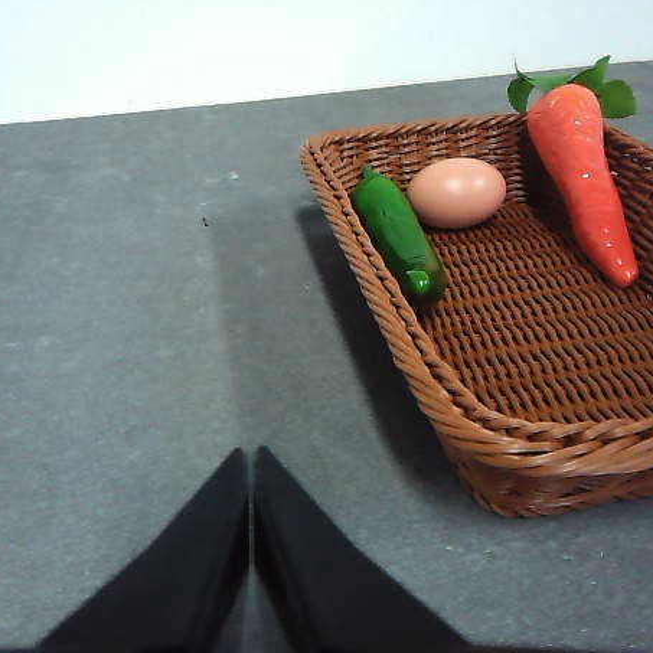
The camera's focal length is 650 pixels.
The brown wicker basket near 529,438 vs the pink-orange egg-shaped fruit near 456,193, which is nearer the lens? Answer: The brown wicker basket sits closer.
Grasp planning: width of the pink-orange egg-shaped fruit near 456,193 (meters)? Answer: Looks like 0.060 m.
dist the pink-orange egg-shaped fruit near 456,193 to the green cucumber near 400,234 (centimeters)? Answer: ~6.2 cm
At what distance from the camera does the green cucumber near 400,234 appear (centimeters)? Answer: 35.9 cm from the camera.
